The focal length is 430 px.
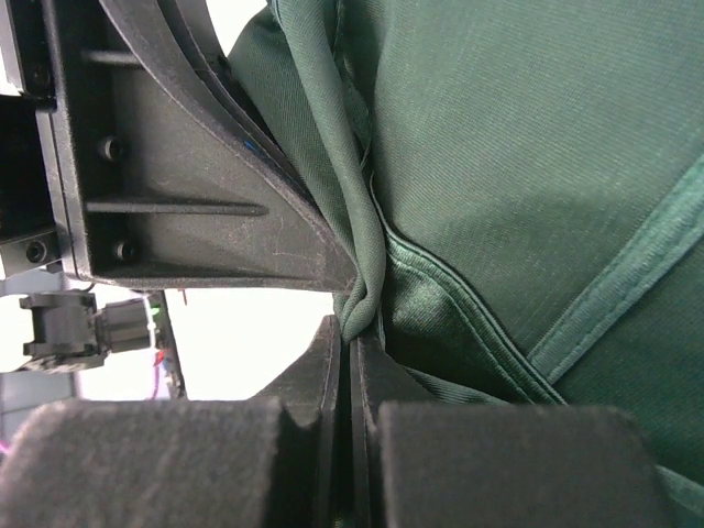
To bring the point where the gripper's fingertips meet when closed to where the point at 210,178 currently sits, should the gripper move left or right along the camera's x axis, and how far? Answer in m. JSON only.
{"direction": "left", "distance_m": 0.037}

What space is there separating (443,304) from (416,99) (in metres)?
0.052

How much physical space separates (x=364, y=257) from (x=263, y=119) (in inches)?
2.20

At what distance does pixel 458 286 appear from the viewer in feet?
0.351

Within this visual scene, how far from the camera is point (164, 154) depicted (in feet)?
0.383

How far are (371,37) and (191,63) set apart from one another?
50mm

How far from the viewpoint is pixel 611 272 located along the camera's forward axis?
8.0cm

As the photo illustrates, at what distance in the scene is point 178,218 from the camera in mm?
122

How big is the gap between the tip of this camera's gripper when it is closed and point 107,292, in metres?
0.462

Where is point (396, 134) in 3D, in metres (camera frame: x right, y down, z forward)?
(0.012, -0.036, 0.115)

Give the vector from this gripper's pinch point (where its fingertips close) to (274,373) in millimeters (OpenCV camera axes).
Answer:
(-41, 38, 87)

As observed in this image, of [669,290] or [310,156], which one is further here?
[310,156]

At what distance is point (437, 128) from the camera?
106 millimetres

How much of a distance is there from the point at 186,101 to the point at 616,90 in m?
0.093

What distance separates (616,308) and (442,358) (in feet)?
0.150

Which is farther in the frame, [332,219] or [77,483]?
[332,219]

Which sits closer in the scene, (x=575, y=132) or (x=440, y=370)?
(x=575, y=132)

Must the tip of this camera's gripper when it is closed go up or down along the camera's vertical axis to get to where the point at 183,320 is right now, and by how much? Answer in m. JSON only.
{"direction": "down", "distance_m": 0.032}

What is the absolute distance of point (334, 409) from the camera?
73 millimetres

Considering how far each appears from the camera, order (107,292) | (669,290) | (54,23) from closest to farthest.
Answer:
(669,290)
(54,23)
(107,292)

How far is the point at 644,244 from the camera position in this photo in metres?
0.075

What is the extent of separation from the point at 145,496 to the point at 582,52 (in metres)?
0.093

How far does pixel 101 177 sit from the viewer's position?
11.6cm

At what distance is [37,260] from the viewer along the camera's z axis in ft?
0.376

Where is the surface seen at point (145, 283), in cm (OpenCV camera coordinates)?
(-6.0, 0.4, 12.4)

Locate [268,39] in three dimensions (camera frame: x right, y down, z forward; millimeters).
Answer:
(-26, -73, 136)

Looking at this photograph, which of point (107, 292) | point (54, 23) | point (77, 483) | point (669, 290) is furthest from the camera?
point (107, 292)
